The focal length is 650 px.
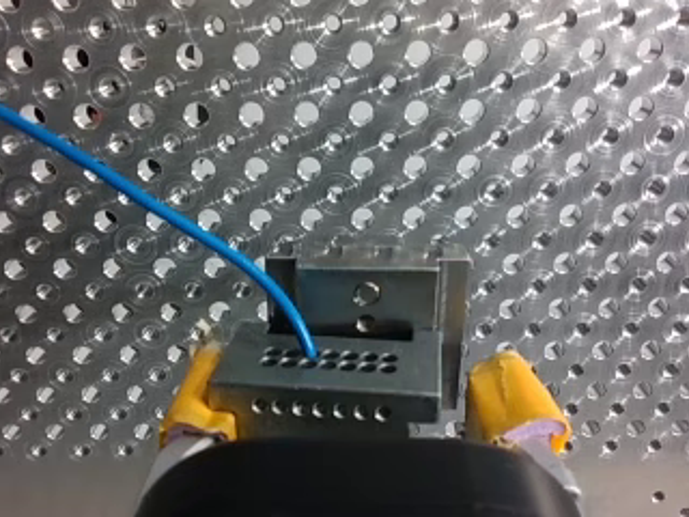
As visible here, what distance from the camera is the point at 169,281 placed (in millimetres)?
265

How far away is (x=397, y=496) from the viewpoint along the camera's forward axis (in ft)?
0.252

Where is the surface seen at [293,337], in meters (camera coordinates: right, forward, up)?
(-0.010, 0.127, -0.015)

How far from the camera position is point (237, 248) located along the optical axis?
0.851 ft

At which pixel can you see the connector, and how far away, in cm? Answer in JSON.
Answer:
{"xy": [332, 378], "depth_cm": 11.5}

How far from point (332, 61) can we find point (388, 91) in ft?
0.074

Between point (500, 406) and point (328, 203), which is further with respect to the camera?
point (328, 203)

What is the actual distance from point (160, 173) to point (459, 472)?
19.6 cm

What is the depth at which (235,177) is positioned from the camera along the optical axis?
0.248 metres

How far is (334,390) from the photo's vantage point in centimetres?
11.2

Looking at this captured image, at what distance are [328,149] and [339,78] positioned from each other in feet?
0.085

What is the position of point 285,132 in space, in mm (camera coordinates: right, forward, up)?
(-22, 241, 47)

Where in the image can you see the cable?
(110, 177)

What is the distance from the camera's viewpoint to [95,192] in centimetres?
25.1

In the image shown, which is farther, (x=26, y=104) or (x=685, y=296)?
(x=685, y=296)

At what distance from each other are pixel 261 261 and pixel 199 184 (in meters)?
0.039

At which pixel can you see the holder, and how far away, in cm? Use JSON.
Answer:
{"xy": [362, 287], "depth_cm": 12.5}

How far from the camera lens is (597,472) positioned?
299 mm

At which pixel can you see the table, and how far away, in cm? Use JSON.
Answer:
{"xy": [591, 162], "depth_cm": 24.4}

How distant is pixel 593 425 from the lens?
290mm
